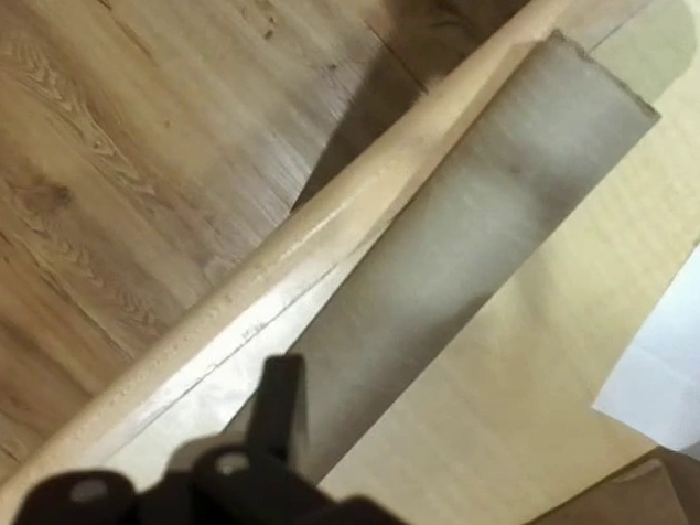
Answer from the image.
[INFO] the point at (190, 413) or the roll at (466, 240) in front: the roll at (466, 240)
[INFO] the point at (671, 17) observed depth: 26.6 cm
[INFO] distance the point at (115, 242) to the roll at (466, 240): 103.2 cm
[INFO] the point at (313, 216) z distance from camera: 31.5 cm
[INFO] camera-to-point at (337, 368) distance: 31.0 cm
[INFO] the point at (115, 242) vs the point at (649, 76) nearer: the point at (649, 76)
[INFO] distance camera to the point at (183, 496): 11.3 cm
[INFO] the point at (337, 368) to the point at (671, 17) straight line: 17.0 cm
